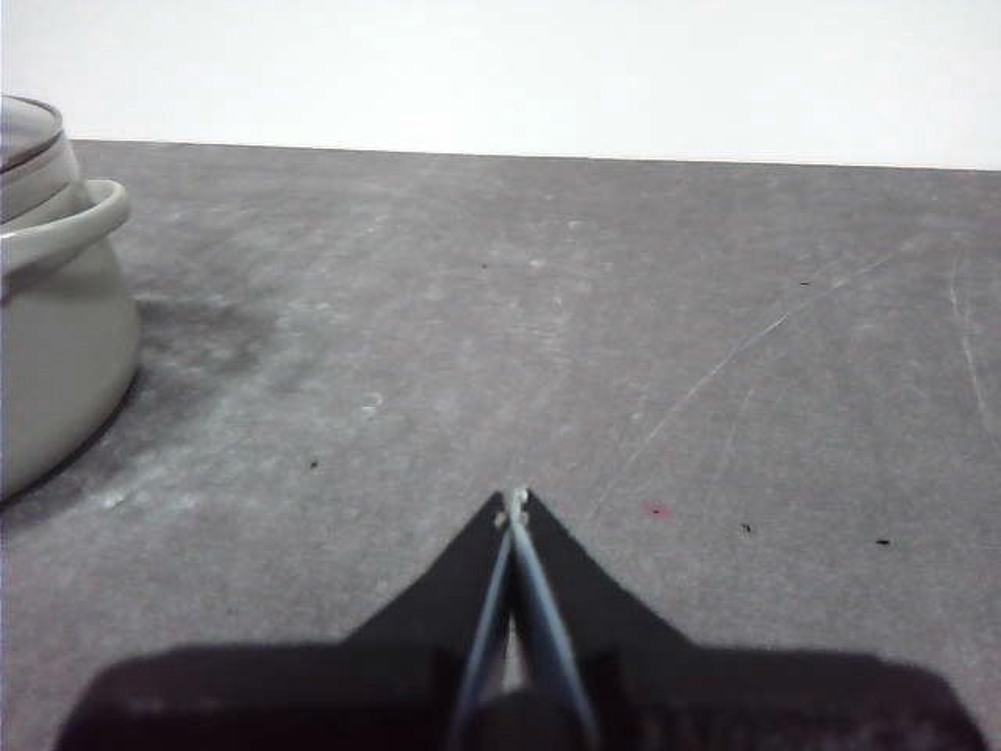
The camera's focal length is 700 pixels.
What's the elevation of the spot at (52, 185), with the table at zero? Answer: Its height is 4.9 inches.
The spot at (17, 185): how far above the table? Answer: It's 5.2 inches up.
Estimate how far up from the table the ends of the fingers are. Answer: The drop is 4.8 inches.
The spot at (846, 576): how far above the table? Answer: It's 0.0 inches up.
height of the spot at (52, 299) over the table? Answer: Its height is 3.5 inches.
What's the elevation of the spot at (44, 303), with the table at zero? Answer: Its height is 3.5 inches.
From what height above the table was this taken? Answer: The camera is at 8.5 inches.
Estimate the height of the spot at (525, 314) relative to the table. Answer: Its height is 0.0 inches.
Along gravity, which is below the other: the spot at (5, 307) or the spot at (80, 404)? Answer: It's the spot at (80, 404).
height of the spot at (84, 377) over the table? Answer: It's 1.8 inches up.
